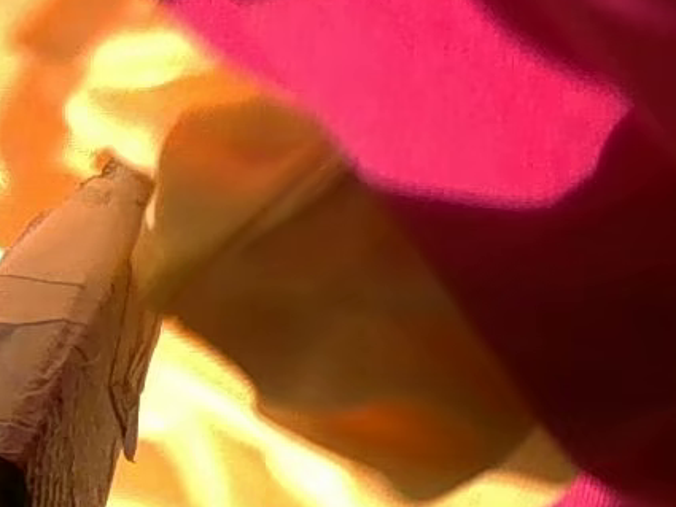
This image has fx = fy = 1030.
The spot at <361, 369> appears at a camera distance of 13 centimeters.
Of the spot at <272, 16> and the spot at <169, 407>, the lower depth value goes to the spot at <272, 16>.
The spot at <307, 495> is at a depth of 14 centimeters.
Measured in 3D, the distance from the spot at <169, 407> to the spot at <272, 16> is 5 centimeters.
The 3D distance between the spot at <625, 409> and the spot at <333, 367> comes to 4 centimeters.
